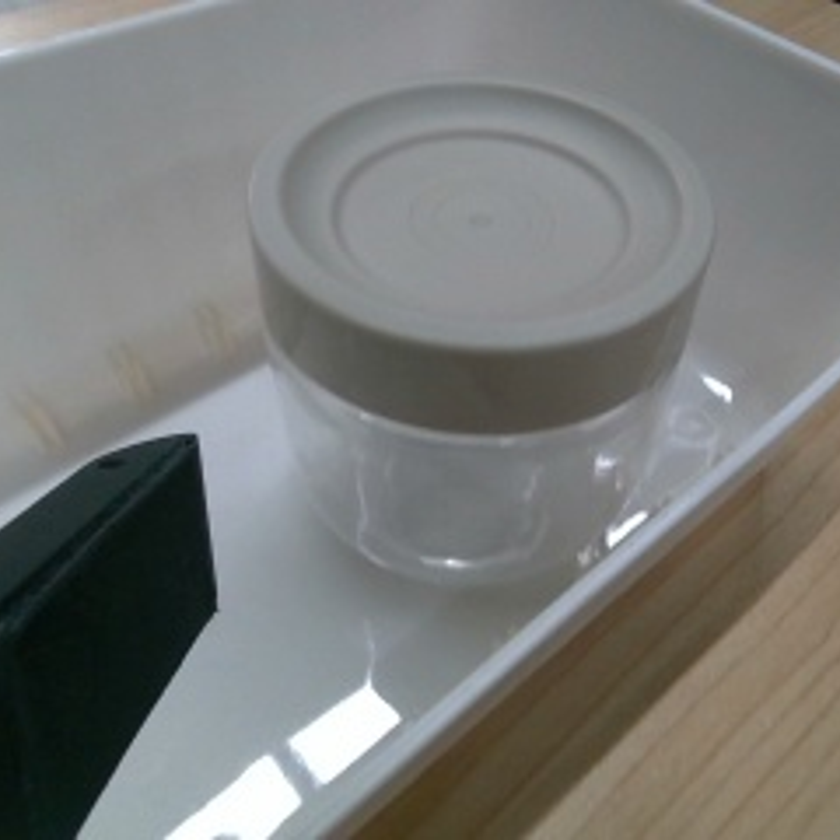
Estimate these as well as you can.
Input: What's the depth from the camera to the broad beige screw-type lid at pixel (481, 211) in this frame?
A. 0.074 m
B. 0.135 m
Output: B.
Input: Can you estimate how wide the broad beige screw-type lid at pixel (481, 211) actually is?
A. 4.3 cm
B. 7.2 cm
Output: B.
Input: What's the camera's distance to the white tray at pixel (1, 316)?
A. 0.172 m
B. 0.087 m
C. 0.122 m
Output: A.
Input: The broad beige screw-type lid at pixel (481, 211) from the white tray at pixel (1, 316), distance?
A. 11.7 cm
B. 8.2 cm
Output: A.
